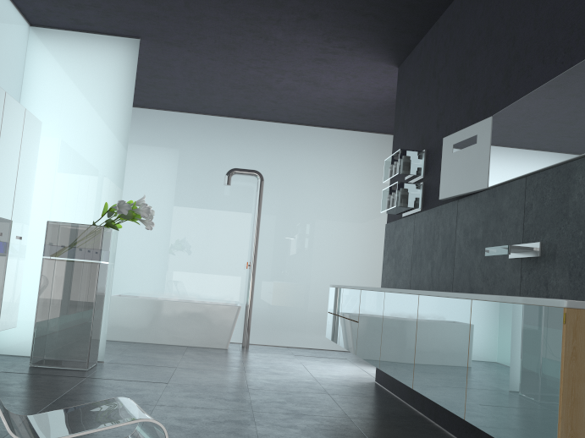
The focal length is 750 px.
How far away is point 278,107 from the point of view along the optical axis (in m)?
11.8

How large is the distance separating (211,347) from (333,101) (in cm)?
409

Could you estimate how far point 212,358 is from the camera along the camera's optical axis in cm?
993

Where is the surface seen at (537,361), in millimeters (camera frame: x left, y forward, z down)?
(-853, 2602, 497)

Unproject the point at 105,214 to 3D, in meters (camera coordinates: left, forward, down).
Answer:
(1.93, 7.82, -0.05)

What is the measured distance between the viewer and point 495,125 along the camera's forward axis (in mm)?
5323

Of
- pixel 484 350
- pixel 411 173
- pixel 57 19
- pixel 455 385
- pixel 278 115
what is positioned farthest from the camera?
pixel 278 115

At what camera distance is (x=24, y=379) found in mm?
6906

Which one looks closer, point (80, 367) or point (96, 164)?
point (80, 367)

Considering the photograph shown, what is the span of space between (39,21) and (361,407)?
18.4ft

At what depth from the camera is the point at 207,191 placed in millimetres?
12639

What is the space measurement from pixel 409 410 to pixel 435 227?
1.69 m

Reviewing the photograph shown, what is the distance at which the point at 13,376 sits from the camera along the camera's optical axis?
700 centimetres

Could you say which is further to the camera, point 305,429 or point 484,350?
point 305,429

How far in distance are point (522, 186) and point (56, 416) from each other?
3085 millimetres

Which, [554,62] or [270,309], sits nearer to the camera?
[554,62]

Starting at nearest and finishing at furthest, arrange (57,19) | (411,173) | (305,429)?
1. (305,429)
2. (411,173)
3. (57,19)

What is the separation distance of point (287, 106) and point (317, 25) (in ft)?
12.3

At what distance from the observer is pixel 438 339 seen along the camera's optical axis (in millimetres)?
3823

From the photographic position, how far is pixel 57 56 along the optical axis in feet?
28.8

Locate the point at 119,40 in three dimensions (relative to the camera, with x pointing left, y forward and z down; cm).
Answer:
(203, 885, -211)

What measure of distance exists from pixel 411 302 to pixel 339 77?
5836 millimetres

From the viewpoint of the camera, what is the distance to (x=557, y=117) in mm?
4283
